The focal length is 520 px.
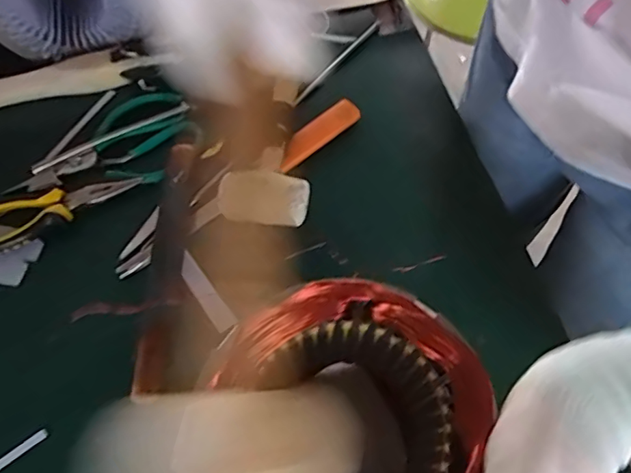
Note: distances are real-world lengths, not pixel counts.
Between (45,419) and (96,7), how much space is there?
389mm

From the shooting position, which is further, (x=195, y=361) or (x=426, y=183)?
(x=426, y=183)

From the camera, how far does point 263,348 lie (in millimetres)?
243

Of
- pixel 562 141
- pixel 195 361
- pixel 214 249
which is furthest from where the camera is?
pixel 214 249

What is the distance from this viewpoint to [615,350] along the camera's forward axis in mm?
235

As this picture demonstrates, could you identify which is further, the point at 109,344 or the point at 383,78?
the point at 383,78

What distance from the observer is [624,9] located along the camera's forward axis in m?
0.204

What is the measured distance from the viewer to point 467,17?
3.602 feet

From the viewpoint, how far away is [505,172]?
0.558 m

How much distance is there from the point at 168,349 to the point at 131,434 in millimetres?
252

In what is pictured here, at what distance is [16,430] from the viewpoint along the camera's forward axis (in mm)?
406

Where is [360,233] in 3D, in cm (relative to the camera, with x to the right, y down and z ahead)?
(5.2, -0.4, 58.3)

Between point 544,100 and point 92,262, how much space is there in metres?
0.391

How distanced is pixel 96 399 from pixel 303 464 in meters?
0.297

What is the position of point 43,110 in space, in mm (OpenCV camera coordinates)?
(-291, -136, 580)

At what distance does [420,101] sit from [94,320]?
0.386m

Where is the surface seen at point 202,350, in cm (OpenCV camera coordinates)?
(-8.9, 9.1, 42.1)

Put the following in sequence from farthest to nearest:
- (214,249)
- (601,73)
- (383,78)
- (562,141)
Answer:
(383,78), (214,249), (562,141), (601,73)

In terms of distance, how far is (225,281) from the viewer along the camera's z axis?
0.451 meters

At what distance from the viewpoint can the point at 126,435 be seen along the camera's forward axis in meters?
0.171

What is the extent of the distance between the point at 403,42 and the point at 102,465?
522 mm

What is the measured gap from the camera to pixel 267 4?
19.2 centimetres

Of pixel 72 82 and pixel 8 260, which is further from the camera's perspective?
pixel 72 82
